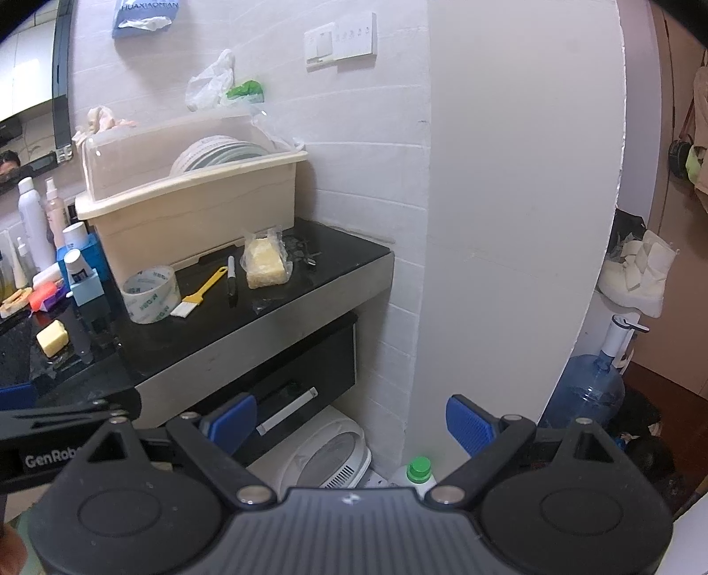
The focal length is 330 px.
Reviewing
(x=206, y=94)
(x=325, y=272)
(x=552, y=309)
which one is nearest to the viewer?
(x=552, y=309)

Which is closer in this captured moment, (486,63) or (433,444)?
(486,63)

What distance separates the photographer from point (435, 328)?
0.58 m

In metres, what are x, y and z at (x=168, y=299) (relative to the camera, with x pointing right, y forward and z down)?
(-0.242, 0.385, -0.029)

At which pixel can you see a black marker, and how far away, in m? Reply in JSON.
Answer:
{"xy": [232, 280], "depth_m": 0.449}

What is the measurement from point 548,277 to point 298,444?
601mm

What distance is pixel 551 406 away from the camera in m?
0.91

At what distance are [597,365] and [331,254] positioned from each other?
2.846 ft

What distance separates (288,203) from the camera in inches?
24.01

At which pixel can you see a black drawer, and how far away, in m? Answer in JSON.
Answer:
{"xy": [305, 376], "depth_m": 0.634}

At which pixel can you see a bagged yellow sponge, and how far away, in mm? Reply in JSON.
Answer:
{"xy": [265, 261], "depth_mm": 459}

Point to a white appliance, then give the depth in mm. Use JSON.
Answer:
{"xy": [327, 456], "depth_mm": 769}

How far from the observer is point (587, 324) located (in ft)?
3.01

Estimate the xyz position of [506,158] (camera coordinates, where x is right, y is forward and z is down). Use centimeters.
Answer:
(20.2, 36.0, -21.4)

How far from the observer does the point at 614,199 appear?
28.3 cm

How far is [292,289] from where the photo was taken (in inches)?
17.79

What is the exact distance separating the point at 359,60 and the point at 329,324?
1.665ft

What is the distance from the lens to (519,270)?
1.380ft

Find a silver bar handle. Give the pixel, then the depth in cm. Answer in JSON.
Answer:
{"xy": [287, 410], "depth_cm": 58.1}

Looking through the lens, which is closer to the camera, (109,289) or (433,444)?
(109,289)

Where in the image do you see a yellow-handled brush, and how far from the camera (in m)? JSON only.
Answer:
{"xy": [198, 294], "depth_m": 0.426}

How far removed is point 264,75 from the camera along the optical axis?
57.2 centimetres

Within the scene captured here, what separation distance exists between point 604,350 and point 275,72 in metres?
1.11
